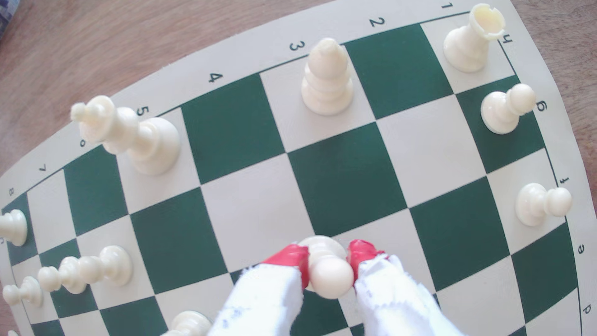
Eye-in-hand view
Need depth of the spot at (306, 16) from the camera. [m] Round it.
Roughly 0.16 meters from the viewpoint.
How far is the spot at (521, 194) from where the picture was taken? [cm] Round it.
Roughly 14 centimeters from the viewpoint.
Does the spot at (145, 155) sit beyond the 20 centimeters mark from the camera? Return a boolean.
False
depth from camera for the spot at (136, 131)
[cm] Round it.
Roughly 12 centimeters from the viewpoint.
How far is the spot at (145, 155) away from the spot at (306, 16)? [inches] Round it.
About 4 inches apart.
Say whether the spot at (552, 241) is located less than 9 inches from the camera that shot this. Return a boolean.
True
